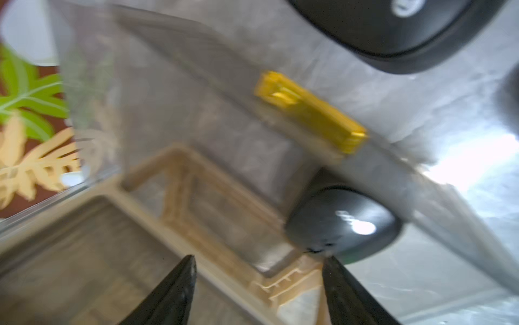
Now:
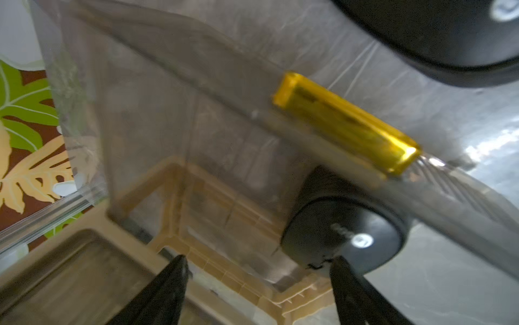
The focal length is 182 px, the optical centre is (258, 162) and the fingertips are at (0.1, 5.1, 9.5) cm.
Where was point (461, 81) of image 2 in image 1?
[394, 67]
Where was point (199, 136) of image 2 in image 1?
[199, 126]
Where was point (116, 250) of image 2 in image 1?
[126, 216]
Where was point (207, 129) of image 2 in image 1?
[206, 119]
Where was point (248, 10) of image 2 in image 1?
[227, 10]
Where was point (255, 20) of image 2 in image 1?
[233, 20]
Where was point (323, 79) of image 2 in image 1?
[291, 69]
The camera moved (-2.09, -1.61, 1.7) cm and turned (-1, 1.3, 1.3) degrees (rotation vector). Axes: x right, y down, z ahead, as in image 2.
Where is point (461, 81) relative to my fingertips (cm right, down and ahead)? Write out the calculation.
In image 1: (394, 67)
Lens distortion: small
With the camera's turn undone = (394, 67) rotated by (1, -1.3, -1.3) degrees = (387, 62)
Shift in x = 387 - 461 = -74 px
Pixels from centre = 387 - 258 = 129 px
Depth = (focal length * move right - pixels from centre * move ahead) / shift = (182 * (-2.09) - 129 * 1.7) / (-74) = (-380.38 - 219.3) / (-74) = -599.68 / (-74) = 8.1 cm
Right of the camera ~ 9.1 cm
Down from the camera ~ -3.4 cm
Offset = (right, down, depth) - fingertips = (9.1, -3.4, 8.1) - (0.1, 5.1, 9.5) = (9.0, -8.5, -1.4) cm
If I closed now, would that point be between the fingertips? no
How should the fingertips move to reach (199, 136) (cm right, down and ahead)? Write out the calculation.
In image 1: (199, 126)
Lens distortion: small
With the camera's turn undone = (199, 126) rotated by (1, -1.3, -1.3) degrees = (193, 124)
Shift in y = 124 - 136 = -12 px
Pixels from centre = 124 - 162 = -38 px
Depth = (focal length * move down - pixels from centre * move ahead) / shift = (182 * (-1.61) - (-38) * 1.7) / (-12) = (-293.02 - (-64.6)) / (-12) = -228.42 / (-12) = 19.0 cm
Right of the camera ~ -6.1 cm
Down from the camera ~ -2.4 cm
Offset = (right, down, depth) - fingertips = (-6.1, -2.4, 19.0) - (0.1, 5.1, 9.5) = (-6.2, -7.5, 9.5) cm
If I closed now, would that point be between the fingertips? no
